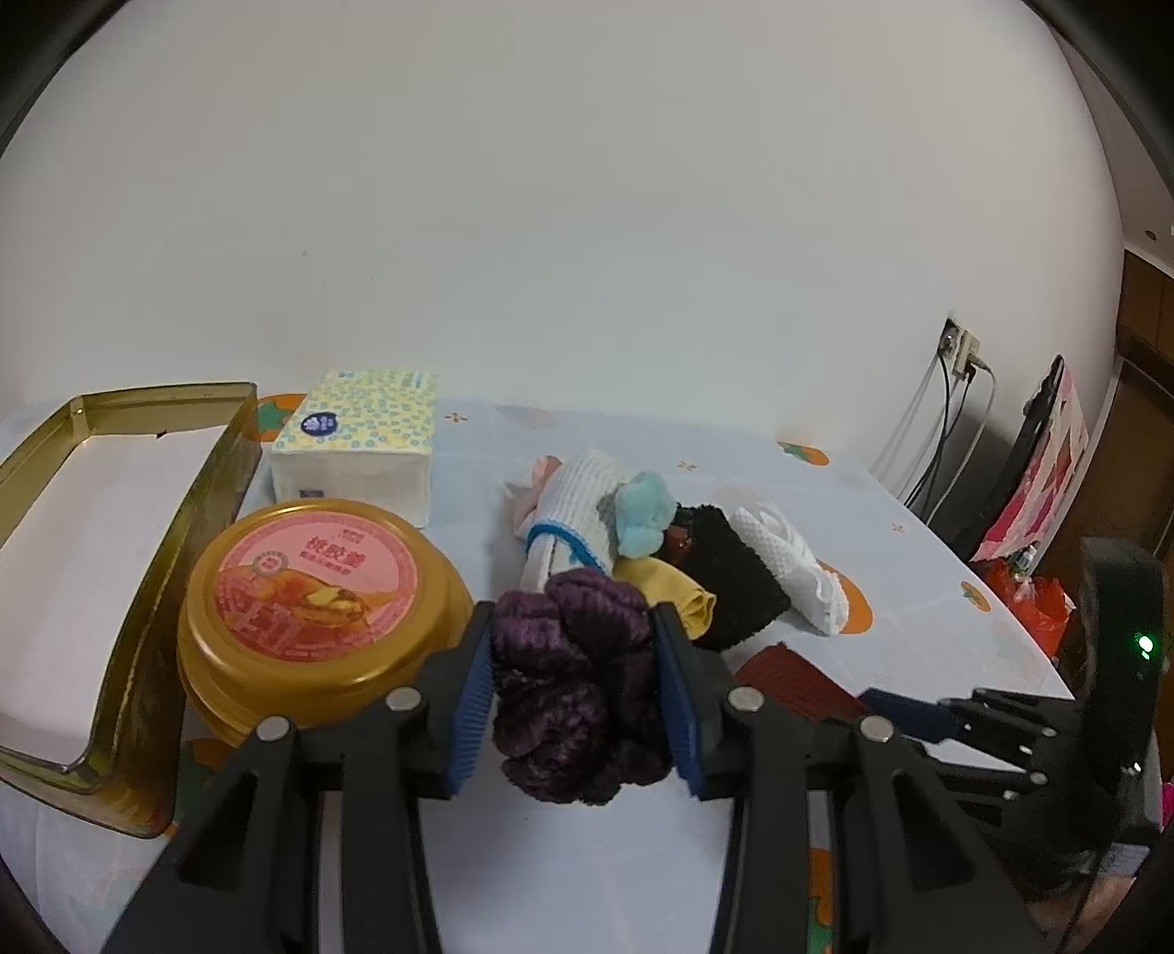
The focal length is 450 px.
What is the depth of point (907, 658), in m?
0.240
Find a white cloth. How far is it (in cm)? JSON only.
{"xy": [813, 588], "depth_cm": 24.1}
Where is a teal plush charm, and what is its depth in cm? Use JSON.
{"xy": [646, 508], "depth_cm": 20.8}
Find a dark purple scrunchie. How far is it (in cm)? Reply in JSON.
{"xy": [577, 726], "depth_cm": 9.1}
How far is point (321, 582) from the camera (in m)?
0.131
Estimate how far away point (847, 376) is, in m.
0.538
